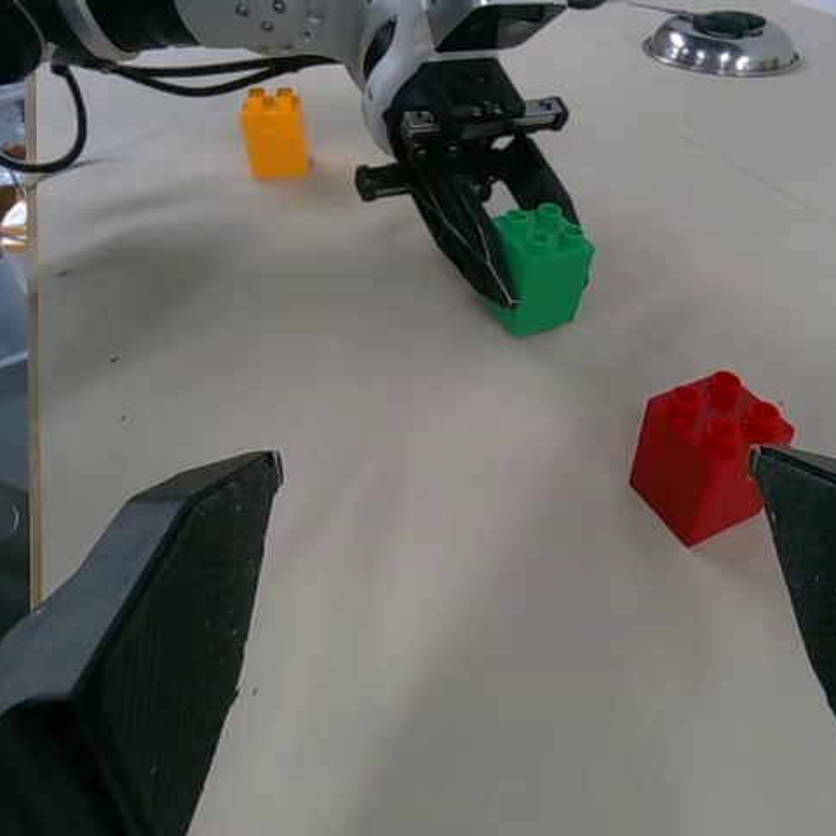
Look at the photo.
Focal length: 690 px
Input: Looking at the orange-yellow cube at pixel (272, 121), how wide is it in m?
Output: 0.034 m
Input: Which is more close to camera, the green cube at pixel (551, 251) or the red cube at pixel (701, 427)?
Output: The red cube
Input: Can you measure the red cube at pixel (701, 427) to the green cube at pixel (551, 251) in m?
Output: 0.107 m
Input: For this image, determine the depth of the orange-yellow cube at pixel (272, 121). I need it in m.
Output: 0.384 m
